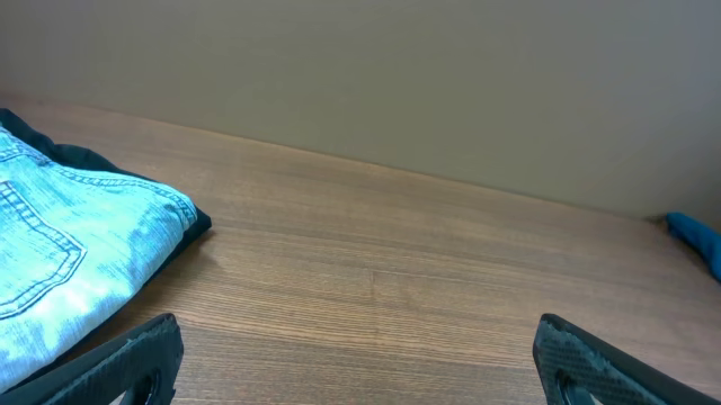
[request] distance from camera to the surface at <199, 159>?
[reply] Around 0.501m.
[request] is the surface at <676, 187> nearer to camera compared to the surface at <117, 286>
[reply] No.
[request] What distance is there between the surface at <353, 227> and the surface at <676, 187>?
[reply] Around 0.651m.
[request] the camera and the surface at <267, 298> less than 0.22m apart?
[reply] No.
